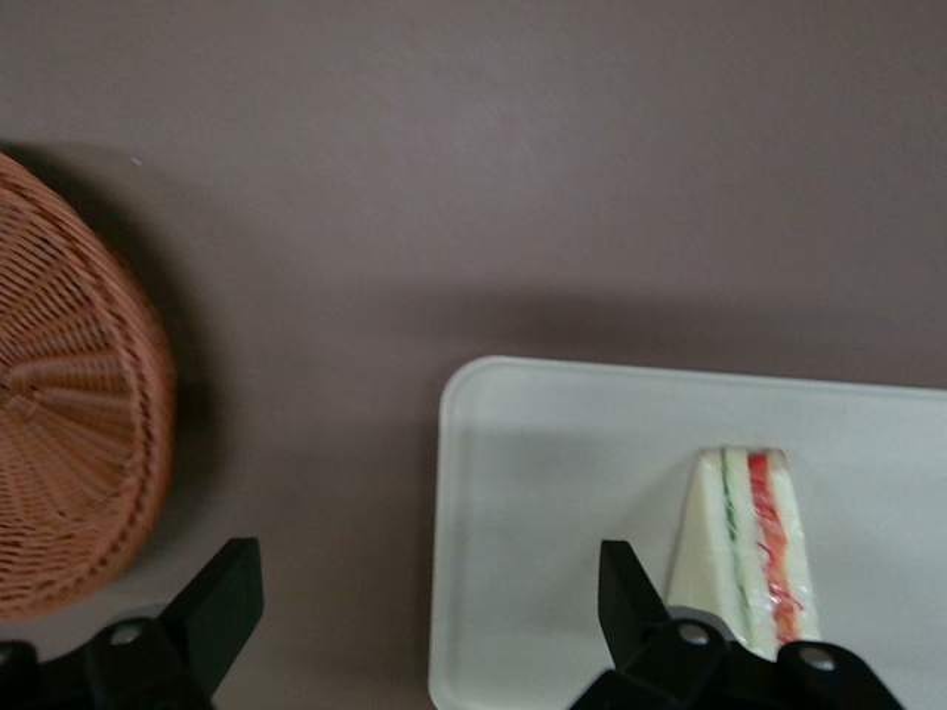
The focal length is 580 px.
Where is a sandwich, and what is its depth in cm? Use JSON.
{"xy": [747, 539], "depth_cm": 30.8}
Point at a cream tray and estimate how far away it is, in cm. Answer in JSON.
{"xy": [564, 488], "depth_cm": 35.4}
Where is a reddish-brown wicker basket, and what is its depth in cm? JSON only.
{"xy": [67, 429], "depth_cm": 35.4}
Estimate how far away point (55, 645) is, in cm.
41.7
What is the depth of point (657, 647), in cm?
10.0
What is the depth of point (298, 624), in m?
0.397
